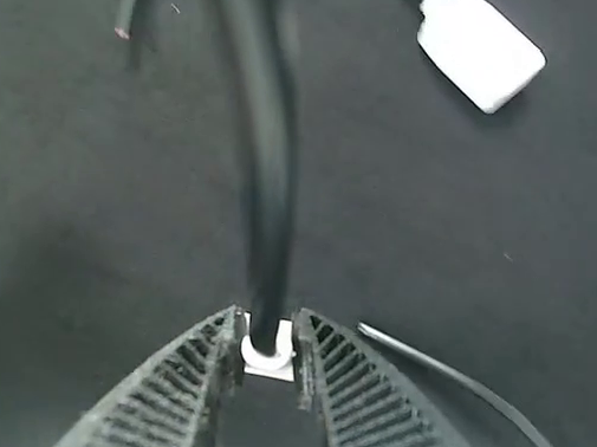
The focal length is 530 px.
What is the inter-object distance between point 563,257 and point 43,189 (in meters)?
0.22

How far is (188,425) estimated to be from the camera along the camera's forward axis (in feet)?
0.29

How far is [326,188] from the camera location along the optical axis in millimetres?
224

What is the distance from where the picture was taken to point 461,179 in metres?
0.23

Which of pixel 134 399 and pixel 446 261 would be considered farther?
pixel 446 261

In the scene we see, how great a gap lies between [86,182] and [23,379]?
0.255 feet

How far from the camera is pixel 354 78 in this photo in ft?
0.77

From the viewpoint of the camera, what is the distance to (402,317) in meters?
0.22

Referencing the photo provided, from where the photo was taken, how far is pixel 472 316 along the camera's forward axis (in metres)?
0.22

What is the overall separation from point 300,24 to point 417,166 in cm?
8.0

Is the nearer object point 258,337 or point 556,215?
point 258,337

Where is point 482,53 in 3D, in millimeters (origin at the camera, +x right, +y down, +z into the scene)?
(79, -73, 230)

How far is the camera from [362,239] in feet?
0.73

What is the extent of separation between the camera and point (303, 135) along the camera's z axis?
8.94 inches

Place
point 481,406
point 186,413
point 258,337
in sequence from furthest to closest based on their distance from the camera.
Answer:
point 481,406 → point 258,337 → point 186,413

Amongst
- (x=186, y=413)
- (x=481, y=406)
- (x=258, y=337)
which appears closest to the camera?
(x=186, y=413)

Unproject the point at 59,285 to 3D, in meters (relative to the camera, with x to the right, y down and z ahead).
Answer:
(-0.092, 0.024, 0.208)

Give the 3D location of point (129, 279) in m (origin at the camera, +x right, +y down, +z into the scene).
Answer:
(-0.066, 0.022, 0.211)

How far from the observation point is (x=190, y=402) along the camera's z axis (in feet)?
0.30

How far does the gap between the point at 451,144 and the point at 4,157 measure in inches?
7.21

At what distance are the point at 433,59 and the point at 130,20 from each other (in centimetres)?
13.1

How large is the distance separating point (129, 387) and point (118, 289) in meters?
0.12

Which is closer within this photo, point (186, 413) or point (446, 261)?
point (186, 413)
